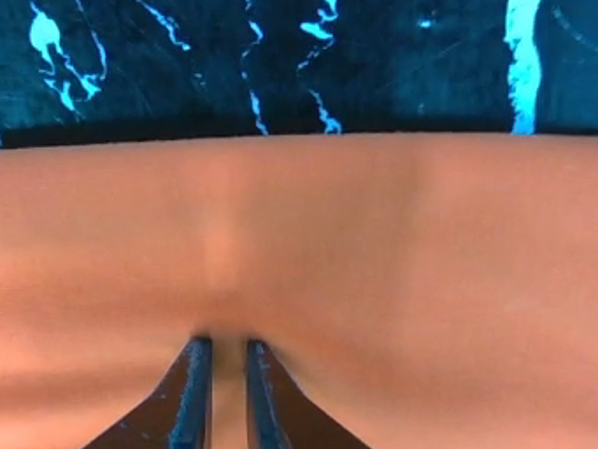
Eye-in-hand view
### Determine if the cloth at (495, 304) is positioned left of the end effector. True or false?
false

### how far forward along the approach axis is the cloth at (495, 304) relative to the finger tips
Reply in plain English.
Measured along the approach axis, the fingertips are short of the cloth at (495, 304) by 0.5 centimetres.

